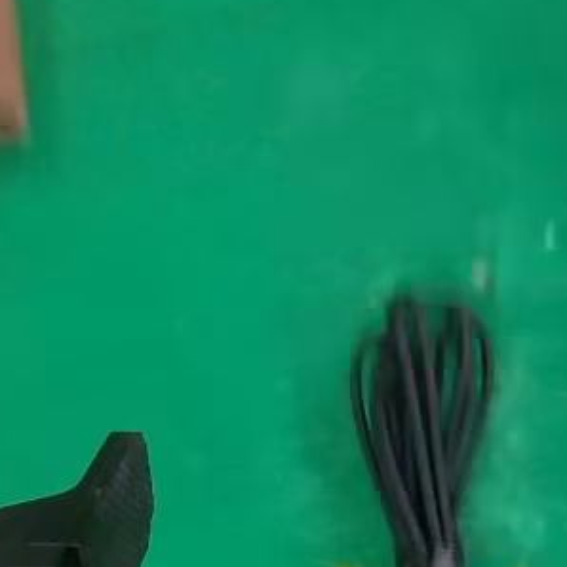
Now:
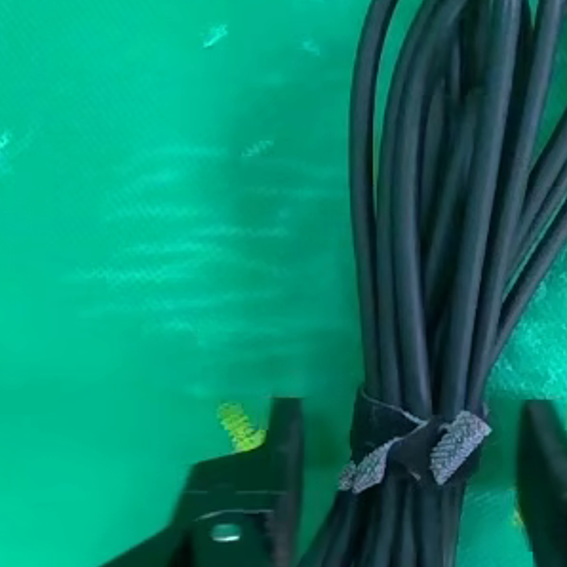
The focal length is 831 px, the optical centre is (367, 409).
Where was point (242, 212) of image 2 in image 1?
[320, 469]
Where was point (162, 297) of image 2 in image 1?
[291, 521]
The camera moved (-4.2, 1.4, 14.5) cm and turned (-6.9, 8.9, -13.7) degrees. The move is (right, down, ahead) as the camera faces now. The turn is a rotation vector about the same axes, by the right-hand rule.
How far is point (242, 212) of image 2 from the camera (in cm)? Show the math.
In image 1: (320, 469)
Lens distortion: small
With the camera's turn undone = (320, 469) rotated by (6.9, -8.9, 13.7) degrees = (188, 341)
Disparity in y = 341 - 212 = 129 px
Pixels from centre = 341 - 409 = -68 px
Depth = (focal length * move down - pixels from centre * move ahead) / disparity = (831 * 1.4 - (-68) * 14.5) / 129 = (1163.4 - (-986)) / 129 = 2149.4 / 129 = 16.7 cm
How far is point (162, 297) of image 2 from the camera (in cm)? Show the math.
In image 1: (291, 521)
Lens distortion: small
With the camera's turn undone = (291, 521) rotated by (6.9, -8.9, 13.7) degrees = (147, 386)
Disparity in y = 386 - 297 = 89 px
Pixels from centre = 386 - 409 = -23 px
Depth = (focal length * move down - pixels from centre * move ahead) / disparity = (831 * 1.4 - (-23) * 14.5) / 89 = (1163.4 - (-333.5)) / 89 = 1496.9 / 89 = 16.8 cm
